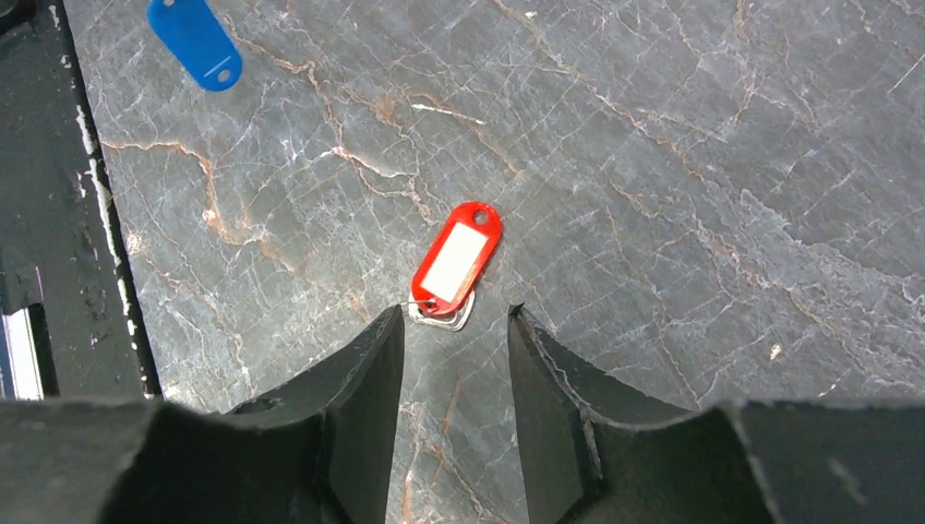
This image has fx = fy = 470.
Q: Suppose a robot labels objects in order along a horizontal pass, and the blue tag seen at (188,32) gets a later label than the red tag seen at (464,246). Did it start at the left or right?
A: Right
Q: If the photo is revealed on screen with a downward wipe, which of the red tag seen at (464,246) or the blue tag seen at (188,32) shows up first?
A: The blue tag
Q: For an arm entering from the left edge of the camera's view, which of the blue tag seen at (188,32) or the red tag seen at (464,246) is first in line?
A: The blue tag
Q: Zoomed in at the bottom of this image and scrolling up, which of the blue tag seen at (188,32) or the red tag seen at (464,246) comes into view first?
A: The red tag
